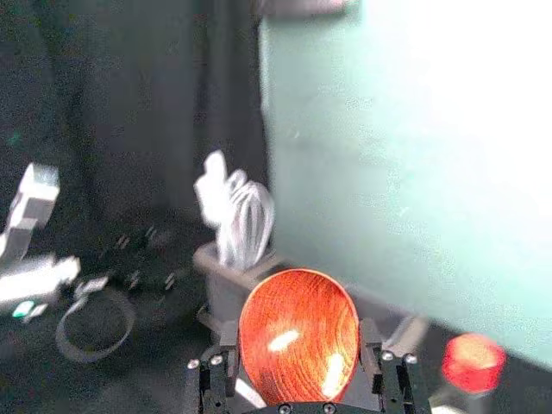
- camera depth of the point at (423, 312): 0.856m
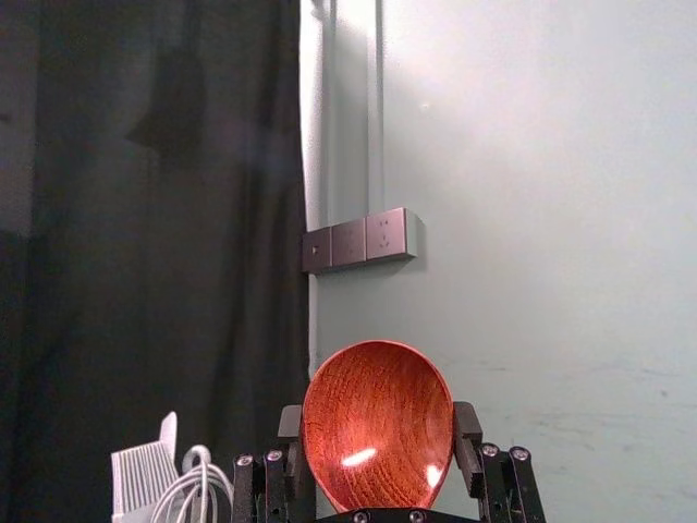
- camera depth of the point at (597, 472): 0.562m
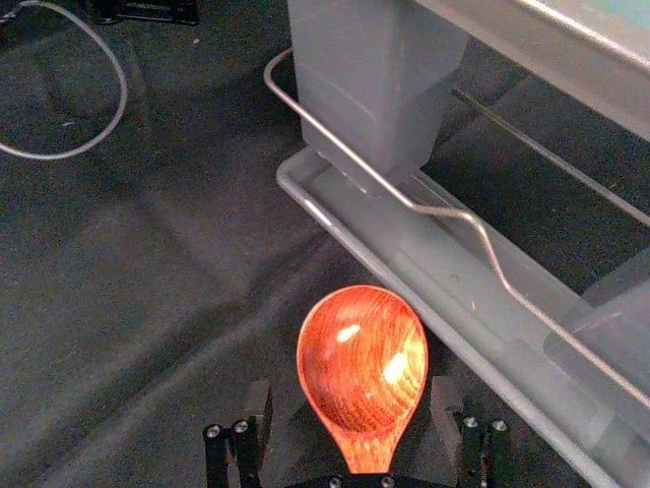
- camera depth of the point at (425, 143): 0.186m
